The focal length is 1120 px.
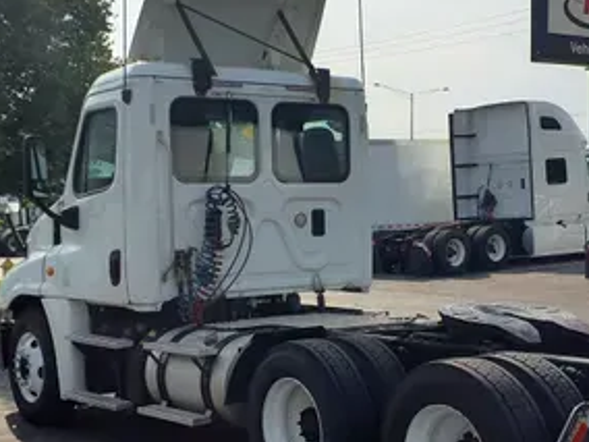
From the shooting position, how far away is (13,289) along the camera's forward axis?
9.54 meters

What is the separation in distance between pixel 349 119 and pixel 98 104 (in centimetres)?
194

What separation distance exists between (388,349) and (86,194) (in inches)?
124

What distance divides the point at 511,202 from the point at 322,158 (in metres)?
20.3

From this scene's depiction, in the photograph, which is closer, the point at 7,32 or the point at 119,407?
the point at 119,407

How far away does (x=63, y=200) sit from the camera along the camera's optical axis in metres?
8.90

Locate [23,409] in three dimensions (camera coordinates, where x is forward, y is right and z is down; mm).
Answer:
(9345, -2243, 1569)

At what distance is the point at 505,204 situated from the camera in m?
28.4

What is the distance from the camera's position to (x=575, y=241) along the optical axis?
2877 cm

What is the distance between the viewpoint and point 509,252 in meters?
28.4

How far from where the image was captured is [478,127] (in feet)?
95.7

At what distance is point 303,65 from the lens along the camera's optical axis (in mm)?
8960

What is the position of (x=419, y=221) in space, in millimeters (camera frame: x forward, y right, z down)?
(30742, 3457, 4)

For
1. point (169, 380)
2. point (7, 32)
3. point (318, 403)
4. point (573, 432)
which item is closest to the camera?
point (573, 432)

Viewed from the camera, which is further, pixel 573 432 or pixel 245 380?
pixel 245 380

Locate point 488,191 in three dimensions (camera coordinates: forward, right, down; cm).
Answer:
(2863, 498, -74)

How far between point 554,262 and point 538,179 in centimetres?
259

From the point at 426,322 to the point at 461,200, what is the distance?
22.0 m

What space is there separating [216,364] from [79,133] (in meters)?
2.47

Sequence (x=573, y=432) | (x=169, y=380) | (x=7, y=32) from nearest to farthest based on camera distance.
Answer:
(x=573, y=432) < (x=169, y=380) < (x=7, y=32)

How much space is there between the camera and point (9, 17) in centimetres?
1919

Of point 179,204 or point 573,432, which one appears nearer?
point 573,432

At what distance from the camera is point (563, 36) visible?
1597 inches
